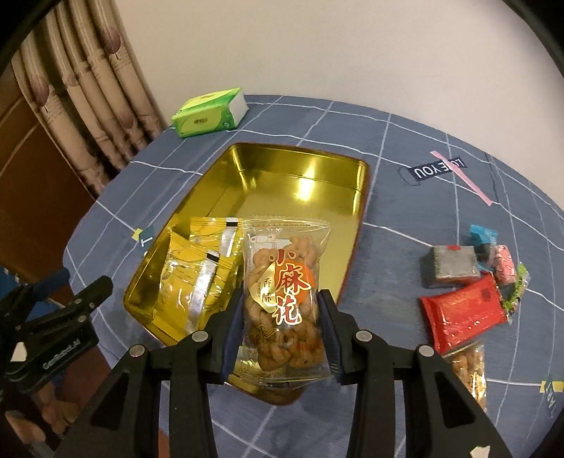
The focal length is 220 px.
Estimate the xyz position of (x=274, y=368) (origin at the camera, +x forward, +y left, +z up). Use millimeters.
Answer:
(94, 3, -64)

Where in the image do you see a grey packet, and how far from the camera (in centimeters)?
[451,268], 15.7 centimeters

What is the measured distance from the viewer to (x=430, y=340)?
0.493 ft

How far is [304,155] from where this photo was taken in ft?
0.79

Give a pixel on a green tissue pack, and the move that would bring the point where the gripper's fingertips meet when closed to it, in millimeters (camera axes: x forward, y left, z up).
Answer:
[208,113], offset (217, 139, 276)

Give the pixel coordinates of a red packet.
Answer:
(462, 310)

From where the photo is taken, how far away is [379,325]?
0.17 metres

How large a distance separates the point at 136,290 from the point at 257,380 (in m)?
0.15

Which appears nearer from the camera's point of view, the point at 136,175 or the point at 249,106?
the point at 136,175

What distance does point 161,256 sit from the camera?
0.661 feet

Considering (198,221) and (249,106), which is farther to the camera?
(249,106)

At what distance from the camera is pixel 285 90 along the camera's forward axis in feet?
1.42

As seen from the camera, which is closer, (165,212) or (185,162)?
(165,212)

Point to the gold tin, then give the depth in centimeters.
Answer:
(300,176), 27.3 centimeters

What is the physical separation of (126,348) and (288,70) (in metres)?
0.58

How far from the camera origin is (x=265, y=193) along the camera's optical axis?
269mm

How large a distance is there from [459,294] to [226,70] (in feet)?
2.19

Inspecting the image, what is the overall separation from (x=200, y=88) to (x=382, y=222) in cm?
66.1

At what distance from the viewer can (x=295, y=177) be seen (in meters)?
0.28

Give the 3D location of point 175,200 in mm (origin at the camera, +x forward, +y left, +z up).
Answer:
(288, 155, 56)

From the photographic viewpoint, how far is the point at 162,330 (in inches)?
7.11
